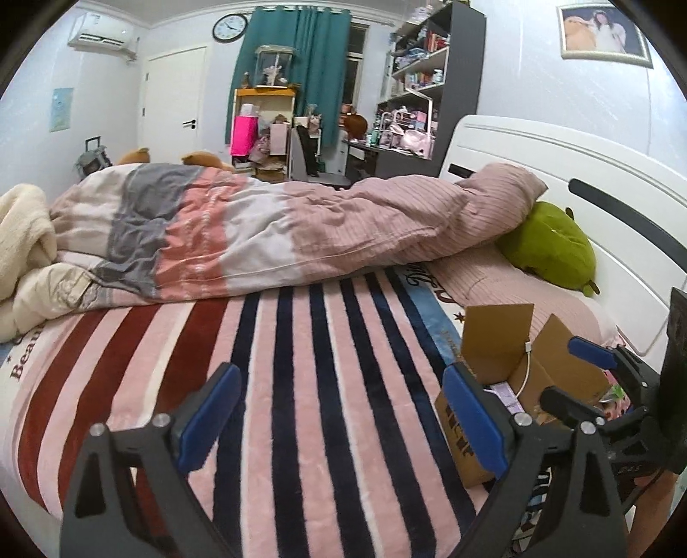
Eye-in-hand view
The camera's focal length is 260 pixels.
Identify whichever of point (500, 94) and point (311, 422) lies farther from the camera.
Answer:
Point (500, 94).
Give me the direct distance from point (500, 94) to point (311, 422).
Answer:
Approx. 164.4 cm.
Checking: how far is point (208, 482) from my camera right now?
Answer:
Approx. 21.0 cm.
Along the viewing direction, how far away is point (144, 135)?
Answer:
Approx. 200.7 cm.
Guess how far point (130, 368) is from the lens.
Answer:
Approx. 30.5 cm.
